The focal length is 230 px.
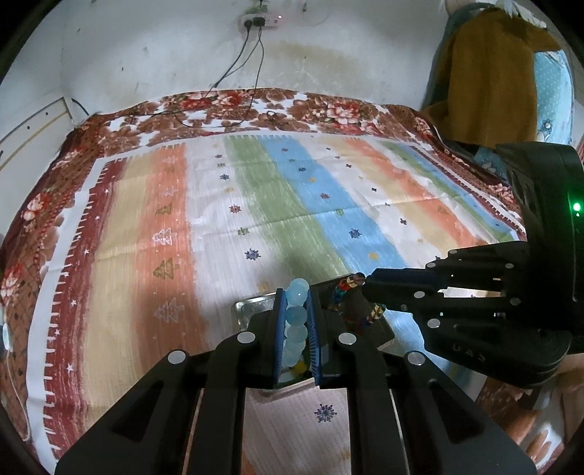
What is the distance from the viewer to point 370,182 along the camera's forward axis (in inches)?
21.67

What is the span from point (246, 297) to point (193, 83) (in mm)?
1017

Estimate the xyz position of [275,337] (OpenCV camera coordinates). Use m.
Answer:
(-0.008, 0.038, 0.083)

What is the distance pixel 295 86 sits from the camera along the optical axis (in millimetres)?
936

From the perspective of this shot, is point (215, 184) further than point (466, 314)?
Yes

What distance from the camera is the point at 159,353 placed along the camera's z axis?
0.196m

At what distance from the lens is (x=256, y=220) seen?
0.386 metres

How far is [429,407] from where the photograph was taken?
0.137ft

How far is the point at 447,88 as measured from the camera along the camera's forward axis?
937mm

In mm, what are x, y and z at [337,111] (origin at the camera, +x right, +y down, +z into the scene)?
(195, -606, 909)

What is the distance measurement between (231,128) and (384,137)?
2.226ft

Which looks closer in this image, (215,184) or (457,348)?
(457,348)

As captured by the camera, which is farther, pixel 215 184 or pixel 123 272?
pixel 215 184

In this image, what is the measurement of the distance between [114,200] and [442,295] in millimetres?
556

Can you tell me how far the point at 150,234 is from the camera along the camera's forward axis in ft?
1.053

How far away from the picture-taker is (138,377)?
168 mm

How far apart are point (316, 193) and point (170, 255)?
1.033 ft

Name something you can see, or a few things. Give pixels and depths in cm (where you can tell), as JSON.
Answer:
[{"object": "tray", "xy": [248, 307], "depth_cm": 20.0}, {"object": "brown garment", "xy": [489, 80]}, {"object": "light blue bead bracelet", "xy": [296, 316]}, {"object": "floral bedspread", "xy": [226, 106], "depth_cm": 79.5}]
